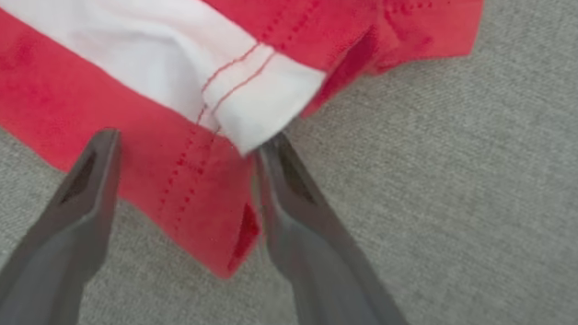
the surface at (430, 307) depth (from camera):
12.3 centimetres.
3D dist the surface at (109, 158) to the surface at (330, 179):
5.6 centimetres.
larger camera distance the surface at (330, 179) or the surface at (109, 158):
The surface at (330, 179).
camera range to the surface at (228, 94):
9.5 centimetres.
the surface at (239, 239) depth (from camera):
11.2 centimetres.
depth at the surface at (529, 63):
12.8 centimetres.
